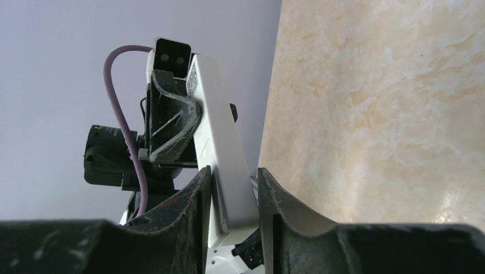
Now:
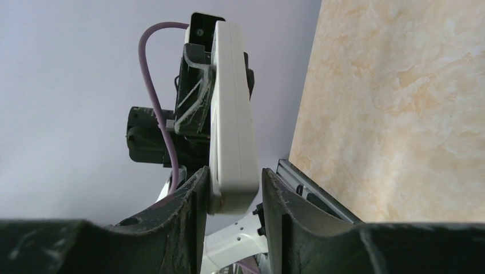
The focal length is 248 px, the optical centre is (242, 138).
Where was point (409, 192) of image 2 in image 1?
[369, 200]
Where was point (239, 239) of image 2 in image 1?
[213, 262]
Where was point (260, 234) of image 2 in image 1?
[234, 254]
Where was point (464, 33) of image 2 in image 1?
[399, 60]
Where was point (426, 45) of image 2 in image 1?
[372, 69]
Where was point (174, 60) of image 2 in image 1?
[136, 83]
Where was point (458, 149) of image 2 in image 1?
[406, 160]
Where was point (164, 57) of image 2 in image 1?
[126, 80]
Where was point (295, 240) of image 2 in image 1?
on the gripper
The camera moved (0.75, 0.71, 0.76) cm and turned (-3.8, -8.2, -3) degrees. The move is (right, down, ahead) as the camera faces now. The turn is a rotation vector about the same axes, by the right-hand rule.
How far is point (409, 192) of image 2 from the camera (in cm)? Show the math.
Same point in image 1: (369, 200)
Lens distortion: small
Without the rotation = (369, 200) rotated by (3.8, 8.2, 3) degrees = (412, 195)
Parallax in x = 412 − 409 = 3 px, too small to triangulate
Depth by eye ≈ 34.1 cm
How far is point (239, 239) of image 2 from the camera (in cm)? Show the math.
Same point in image 1: (213, 262)
Lens distortion: small
Without the rotation = (213, 262) rotated by (3.8, 8.2, 3) degrees = (243, 240)
Parallax in x = 243 − 239 = 4 px, too small to triangulate
Depth by eye ≈ 43.8 cm
